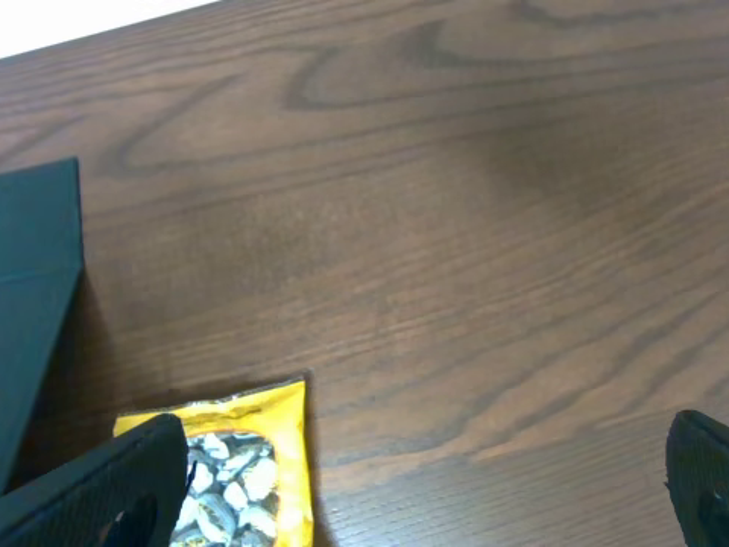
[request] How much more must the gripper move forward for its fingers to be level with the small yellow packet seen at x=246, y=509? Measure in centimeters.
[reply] 11.3 centimeters
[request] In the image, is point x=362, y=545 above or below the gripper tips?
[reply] below
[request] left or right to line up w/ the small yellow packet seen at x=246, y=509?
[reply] left
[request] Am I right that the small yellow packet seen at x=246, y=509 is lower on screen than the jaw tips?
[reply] yes
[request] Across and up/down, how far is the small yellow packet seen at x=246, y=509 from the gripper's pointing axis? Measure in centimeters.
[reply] left 9.3 centimeters; down 15.3 centimeters
